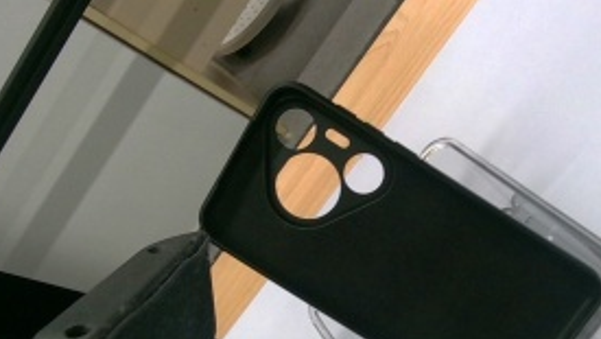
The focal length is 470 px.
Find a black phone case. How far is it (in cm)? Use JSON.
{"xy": [414, 263], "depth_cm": 20.5}
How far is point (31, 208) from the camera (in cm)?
120.1
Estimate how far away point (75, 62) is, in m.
1.076
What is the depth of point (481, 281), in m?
0.204
